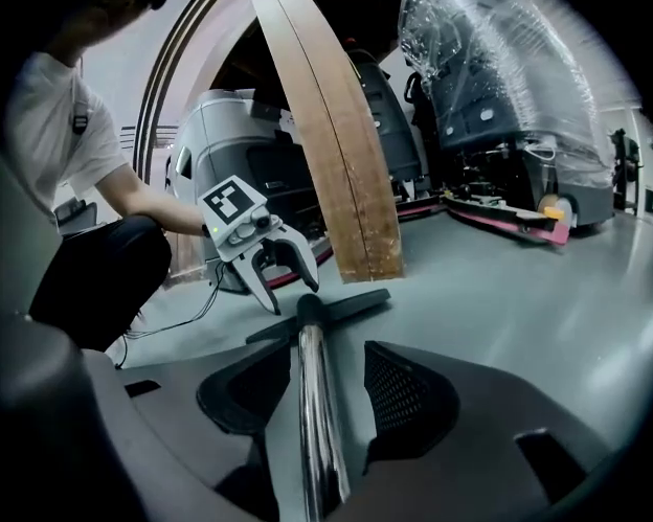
Depth estimate for the surface at (447, 141), please. No need to be exact. 508 millimetres
checking depth order, the surface at (422, 348) or the surface at (275, 280) nearer the camera? the surface at (422, 348)
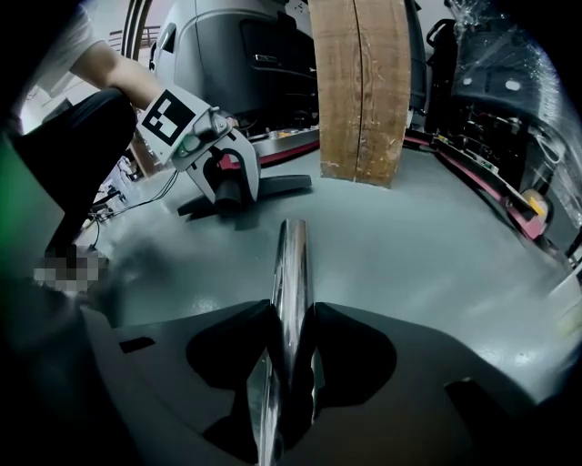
Depth estimate for the surface at (326, 203), please. No need to be exact. 225 millimetres
checking depth order, the surface at (348, 174) or the wand at pixel (294, 265) nearer the camera? the wand at pixel (294, 265)
